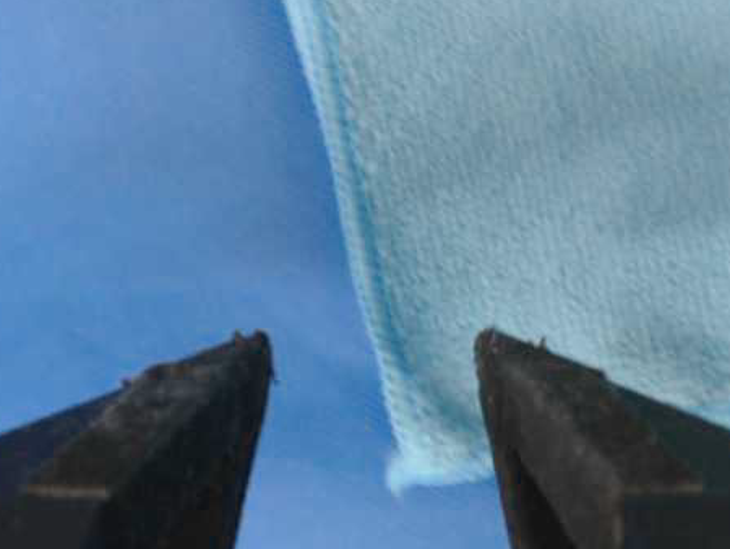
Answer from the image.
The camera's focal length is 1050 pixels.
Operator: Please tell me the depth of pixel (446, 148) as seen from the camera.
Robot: Estimated at 7.8 inches.
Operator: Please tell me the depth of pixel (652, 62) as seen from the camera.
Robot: Estimated at 7.6 inches.
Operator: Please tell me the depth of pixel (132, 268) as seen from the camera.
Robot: Estimated at 8.5 inches.
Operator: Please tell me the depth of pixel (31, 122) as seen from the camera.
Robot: Estimated at 8.5 inches.
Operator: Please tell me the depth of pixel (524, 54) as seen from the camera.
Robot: Estimated at 7.7 inches.
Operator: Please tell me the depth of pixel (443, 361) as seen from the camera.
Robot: Estimated at 8.0 inches.
